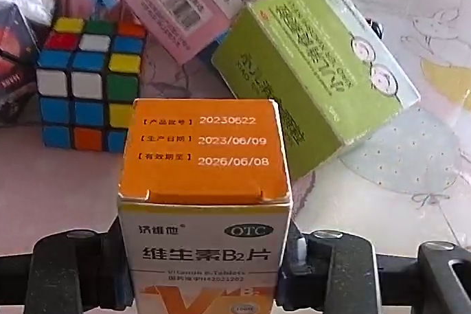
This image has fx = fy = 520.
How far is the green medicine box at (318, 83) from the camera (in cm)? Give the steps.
Physical span ~ 7.8 cm
Endpoints: (259, 0), (360, 141)
Span in pixels = sqrt((360 - 259)**2 + (141 - 0)**2) = 173 px
Distance from the camera = focal length * physical span / span in pixels = 520 * 7.8 / 173 = 23.4 cm
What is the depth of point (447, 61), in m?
0.373
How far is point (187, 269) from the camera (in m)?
0.102
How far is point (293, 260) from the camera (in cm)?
10.2
